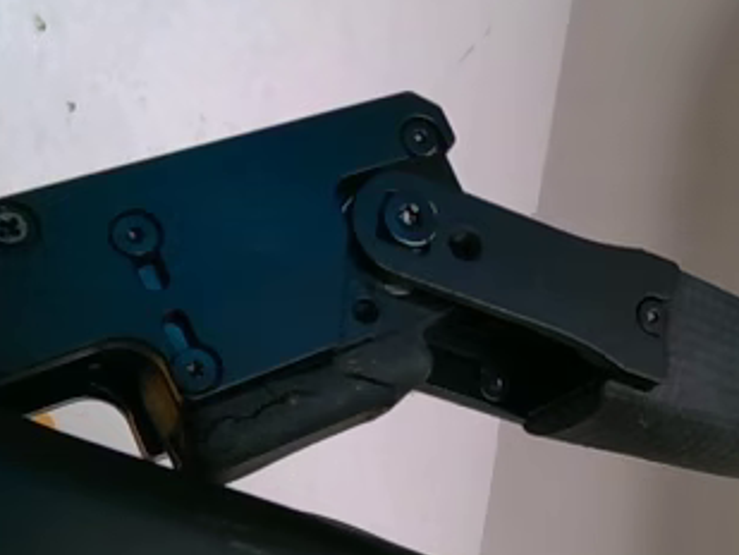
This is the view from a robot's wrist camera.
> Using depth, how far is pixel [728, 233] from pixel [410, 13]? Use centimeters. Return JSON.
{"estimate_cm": 46.1}
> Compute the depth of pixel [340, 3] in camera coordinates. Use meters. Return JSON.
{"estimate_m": 0.500}
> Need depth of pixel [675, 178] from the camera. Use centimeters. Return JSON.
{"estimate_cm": 92.1}
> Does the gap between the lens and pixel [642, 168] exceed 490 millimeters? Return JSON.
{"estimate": true}
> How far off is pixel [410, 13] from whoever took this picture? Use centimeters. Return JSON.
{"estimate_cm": 58.6}
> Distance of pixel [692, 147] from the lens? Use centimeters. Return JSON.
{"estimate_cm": 93.8}
